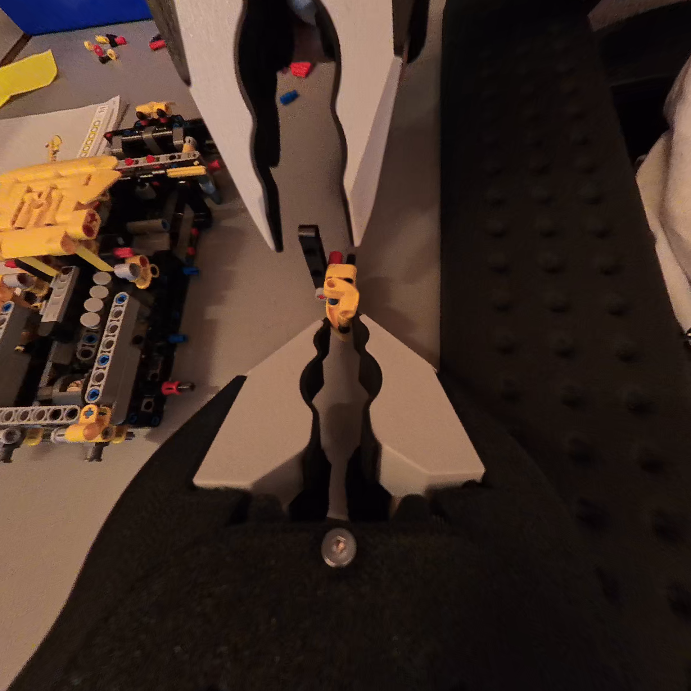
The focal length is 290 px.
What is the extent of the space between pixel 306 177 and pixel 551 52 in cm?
18.3

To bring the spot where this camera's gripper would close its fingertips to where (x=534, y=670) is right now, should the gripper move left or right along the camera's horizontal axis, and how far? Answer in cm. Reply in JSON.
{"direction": "right", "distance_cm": 2.5}

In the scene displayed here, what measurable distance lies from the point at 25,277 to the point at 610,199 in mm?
313

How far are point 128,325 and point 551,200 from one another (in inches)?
8.98

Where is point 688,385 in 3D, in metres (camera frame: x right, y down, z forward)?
(0.137, 0.016, 0.116)

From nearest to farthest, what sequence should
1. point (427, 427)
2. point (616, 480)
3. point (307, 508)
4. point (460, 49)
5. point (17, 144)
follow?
point (427, 427), point (616, 480), point (307, 508), point (460, 49), point (17, 144)

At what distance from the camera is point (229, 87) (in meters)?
0.106

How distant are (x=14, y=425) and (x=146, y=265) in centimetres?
9.4

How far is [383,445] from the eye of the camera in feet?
0.234

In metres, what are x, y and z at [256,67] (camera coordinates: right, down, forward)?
(-0.035, -0.110, 0.115)

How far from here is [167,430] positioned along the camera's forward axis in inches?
6.38

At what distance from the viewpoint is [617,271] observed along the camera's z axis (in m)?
0.136

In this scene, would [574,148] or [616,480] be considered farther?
[574,148]

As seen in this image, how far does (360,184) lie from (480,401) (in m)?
0.104

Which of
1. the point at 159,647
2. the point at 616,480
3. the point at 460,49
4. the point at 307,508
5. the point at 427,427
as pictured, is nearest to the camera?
the point at 159,647

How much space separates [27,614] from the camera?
139 millimetres

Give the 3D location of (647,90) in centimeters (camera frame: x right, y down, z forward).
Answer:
(24.8, -20.9, 23.7)

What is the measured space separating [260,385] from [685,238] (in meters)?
0.215

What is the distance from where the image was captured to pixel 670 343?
12.2cm

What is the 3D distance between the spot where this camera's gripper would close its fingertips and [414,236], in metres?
0.076

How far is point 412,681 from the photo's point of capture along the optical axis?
0.122 feet

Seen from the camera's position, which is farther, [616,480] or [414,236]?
[414,236]

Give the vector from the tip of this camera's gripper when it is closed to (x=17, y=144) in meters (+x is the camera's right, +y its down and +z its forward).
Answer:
(-0.318, -0.180, 0.128)

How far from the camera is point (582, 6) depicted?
207 millimetres

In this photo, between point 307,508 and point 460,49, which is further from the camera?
point 460,49

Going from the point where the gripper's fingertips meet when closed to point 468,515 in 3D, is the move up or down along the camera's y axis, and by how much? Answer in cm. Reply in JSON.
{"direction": "down", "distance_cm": 4.8}

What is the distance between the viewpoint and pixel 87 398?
0.128 m
